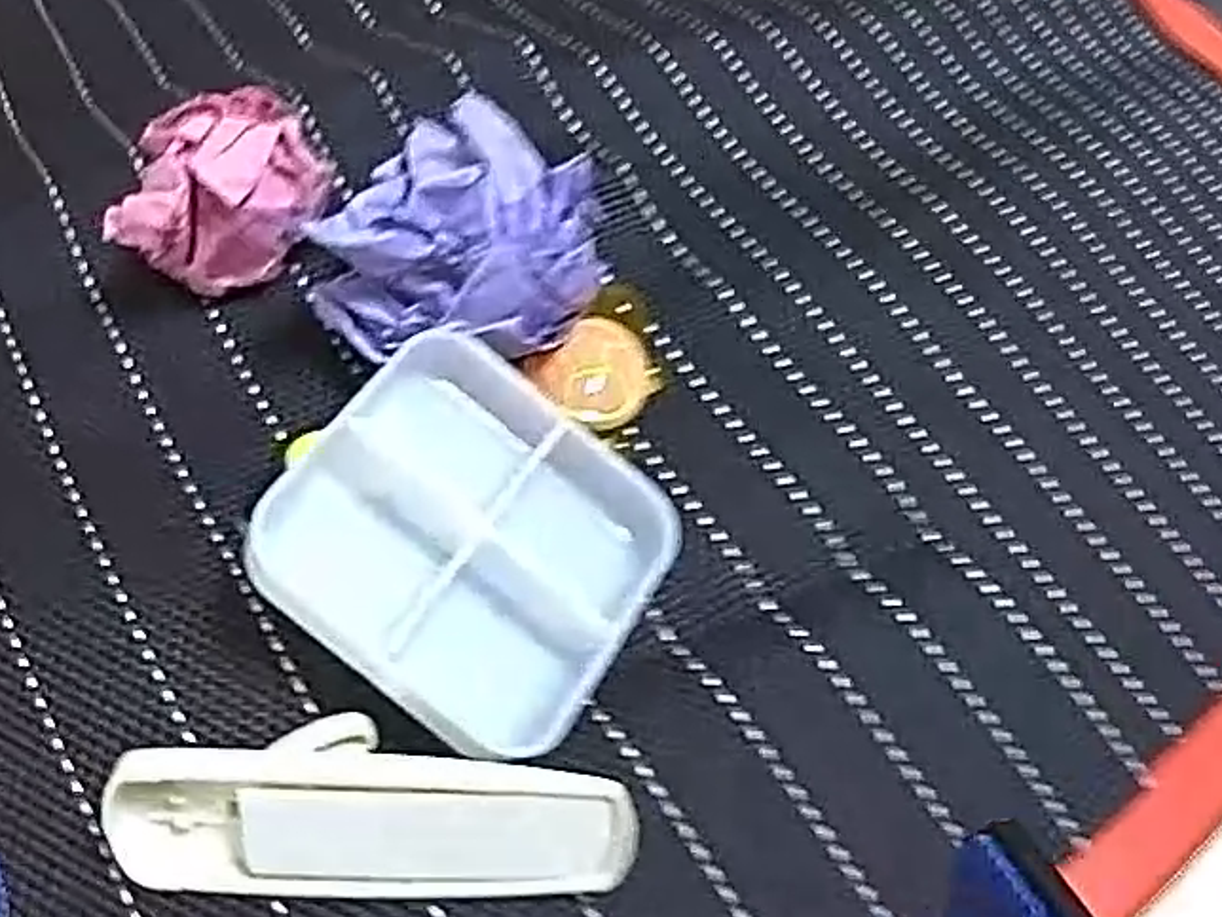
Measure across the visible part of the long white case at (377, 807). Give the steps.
True size ~ 7.6 cm
Opposite edges: (101, 807), (634, 807)
Size in pixels = 634 - 101 = 533 px
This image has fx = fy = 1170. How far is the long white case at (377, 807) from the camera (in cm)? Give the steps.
Depth = focal length * true size / size in pixels = 1170 * 7.6 / 533 = 16.7 cm
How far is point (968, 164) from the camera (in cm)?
29.2
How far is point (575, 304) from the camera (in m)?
0.214
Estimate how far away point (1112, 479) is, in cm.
23.2
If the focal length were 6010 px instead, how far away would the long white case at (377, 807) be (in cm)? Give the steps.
Depth = focal length * true size / size in pixels = 6010 * 7.6 / 533 = 85.7 cm
